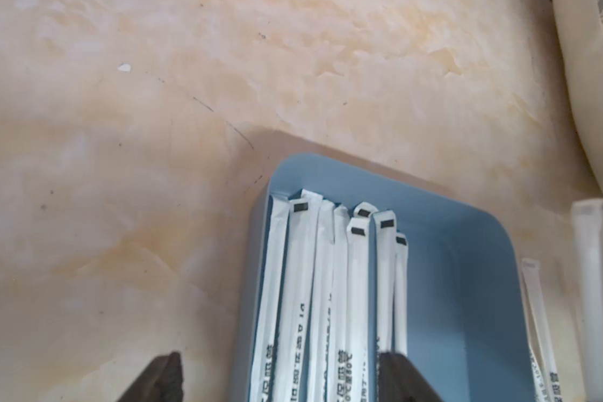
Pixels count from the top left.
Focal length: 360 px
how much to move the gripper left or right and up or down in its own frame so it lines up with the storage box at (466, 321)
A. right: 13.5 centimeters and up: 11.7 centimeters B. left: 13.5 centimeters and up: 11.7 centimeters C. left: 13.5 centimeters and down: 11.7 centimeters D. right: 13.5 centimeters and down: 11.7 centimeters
D.

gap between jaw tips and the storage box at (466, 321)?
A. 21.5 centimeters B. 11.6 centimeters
A.

